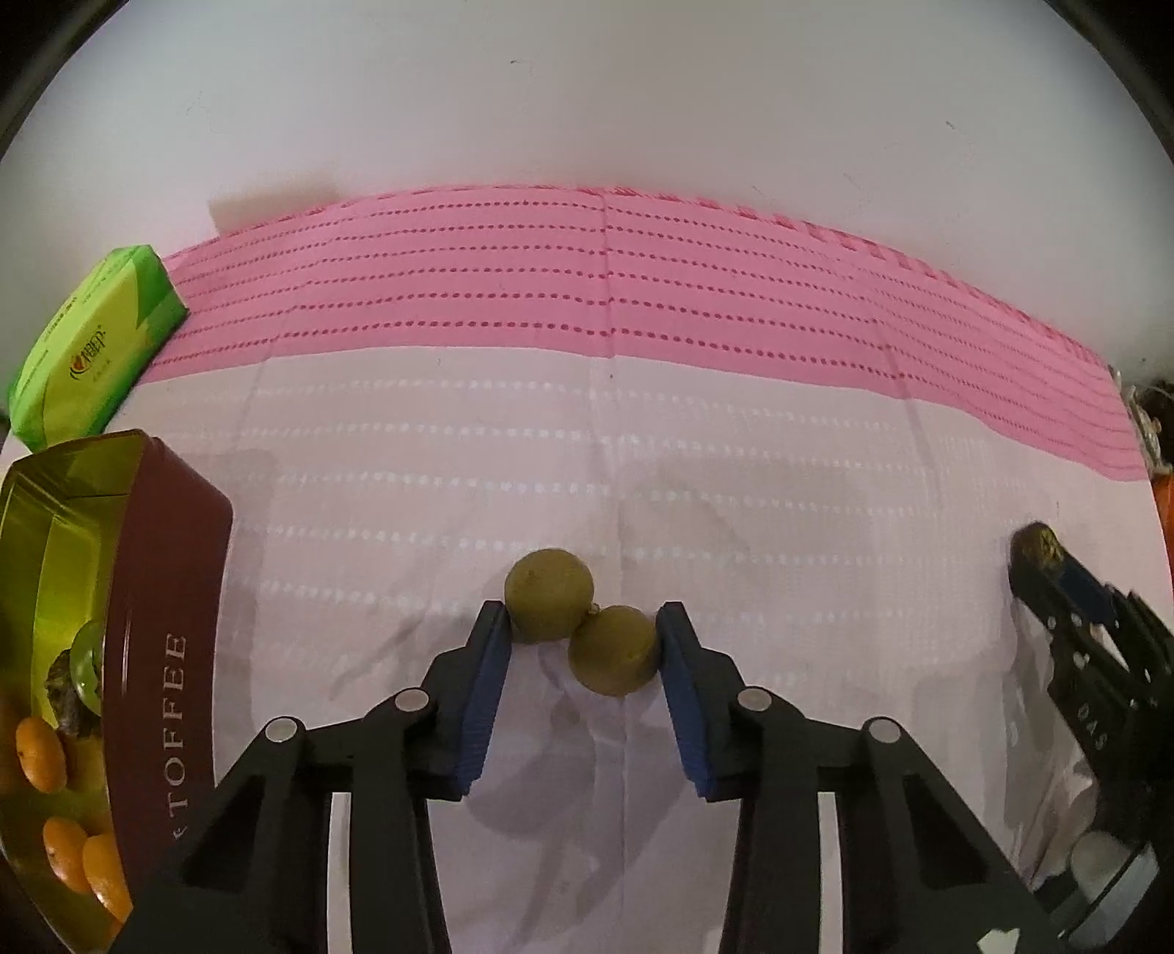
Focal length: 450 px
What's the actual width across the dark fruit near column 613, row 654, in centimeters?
2.3
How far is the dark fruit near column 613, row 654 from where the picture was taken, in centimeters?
10.6
